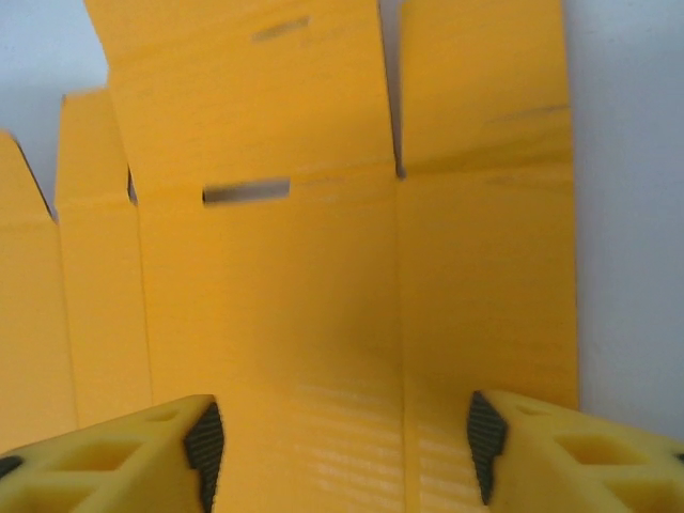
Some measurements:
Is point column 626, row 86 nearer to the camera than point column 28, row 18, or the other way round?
Point column 626, row 86
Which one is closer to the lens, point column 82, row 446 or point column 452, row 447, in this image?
Point column 82, row 446
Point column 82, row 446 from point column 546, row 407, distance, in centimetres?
Approximately 8.4cm
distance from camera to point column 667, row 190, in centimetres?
Approximately 8.3cm
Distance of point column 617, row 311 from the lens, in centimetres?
Approximately 8.7cm
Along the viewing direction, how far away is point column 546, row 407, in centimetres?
Approximately 8.0cm
